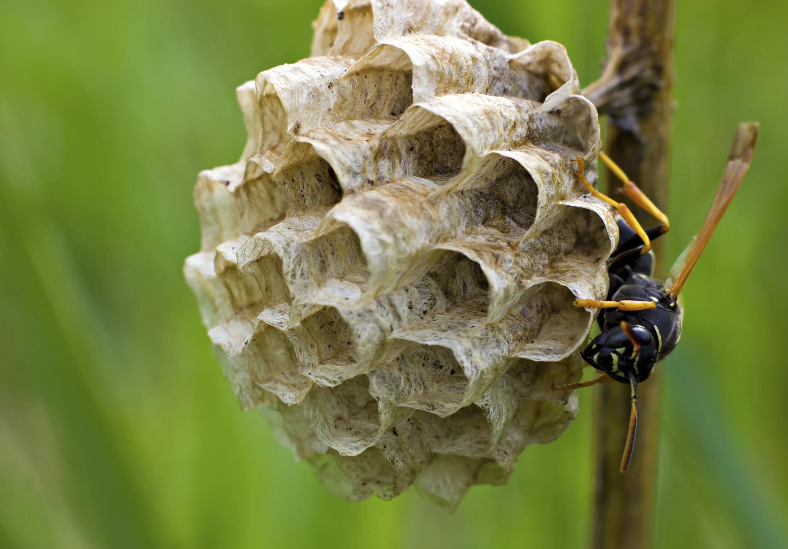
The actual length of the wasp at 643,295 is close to 2 cm.
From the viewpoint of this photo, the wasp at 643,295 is 5 cm away.
